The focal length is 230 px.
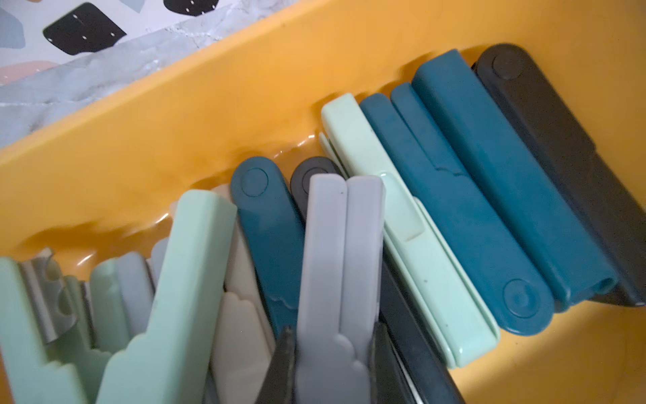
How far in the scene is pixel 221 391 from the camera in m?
0.10

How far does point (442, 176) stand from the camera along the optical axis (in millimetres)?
118

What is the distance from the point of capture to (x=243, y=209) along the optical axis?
12.3 centimetres

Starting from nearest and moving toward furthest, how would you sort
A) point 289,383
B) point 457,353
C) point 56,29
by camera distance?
point 289,383, point 457,353, point 56,29

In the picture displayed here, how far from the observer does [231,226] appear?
11.5 cm

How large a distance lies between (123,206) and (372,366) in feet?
0.51

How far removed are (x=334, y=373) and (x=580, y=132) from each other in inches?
6.32

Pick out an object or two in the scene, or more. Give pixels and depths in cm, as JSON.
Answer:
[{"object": "grey pruning plier", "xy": [340, 244], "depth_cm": 8.5}, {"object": "box", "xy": [210, 105], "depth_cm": 11.1}]

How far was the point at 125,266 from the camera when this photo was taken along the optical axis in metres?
0.12

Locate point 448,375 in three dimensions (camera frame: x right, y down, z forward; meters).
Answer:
(0.056, 0.068, 0.098)

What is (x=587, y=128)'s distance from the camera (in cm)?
11.8

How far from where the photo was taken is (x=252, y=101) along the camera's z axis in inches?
4.70

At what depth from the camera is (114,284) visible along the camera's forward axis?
0.12 metres

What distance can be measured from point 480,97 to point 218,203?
0.14 metres

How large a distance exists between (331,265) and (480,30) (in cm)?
15.6

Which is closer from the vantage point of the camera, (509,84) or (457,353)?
(457,353)

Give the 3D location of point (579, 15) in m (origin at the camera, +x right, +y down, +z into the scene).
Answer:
(0.121, -0.085, 0.106)

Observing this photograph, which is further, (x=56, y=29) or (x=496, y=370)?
(x=56, y=29)
